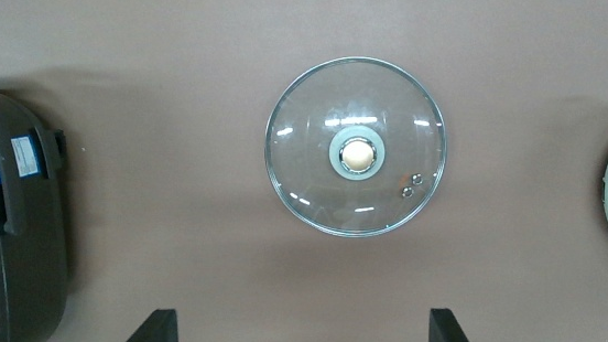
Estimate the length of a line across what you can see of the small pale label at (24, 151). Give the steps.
True span ≈ 4.5 cm
Endpoints: (21, 136), (30, 174)
Span in pixels = √((30 - 21)² + (174 - 136)²) = 39 px
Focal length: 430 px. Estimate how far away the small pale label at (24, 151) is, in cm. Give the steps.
Distance = focal length × true span / span in pixels = 430 × 4.5 / 39 = 49.6 cm
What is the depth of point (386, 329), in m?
0.601
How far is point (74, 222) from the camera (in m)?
0.588
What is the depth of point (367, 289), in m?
0.594
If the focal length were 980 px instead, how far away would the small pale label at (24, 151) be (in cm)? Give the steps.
Distance = focal length × true span / span in pixels = 980 × 4.5 / 39 = 113.1 cm
